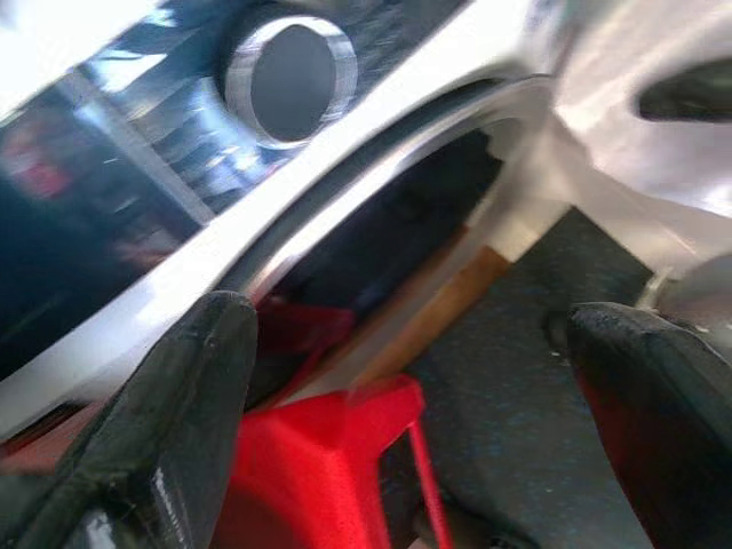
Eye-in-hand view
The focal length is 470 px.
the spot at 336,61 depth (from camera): 21 cm.
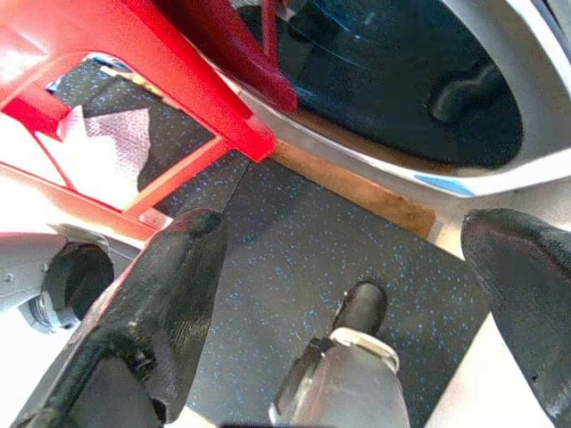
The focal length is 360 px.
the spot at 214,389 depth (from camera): 64 cm.
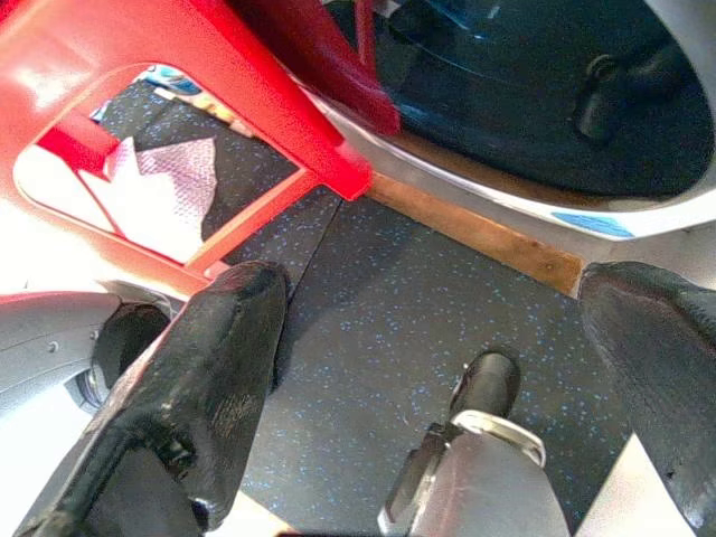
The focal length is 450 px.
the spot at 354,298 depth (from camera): 65 cm.
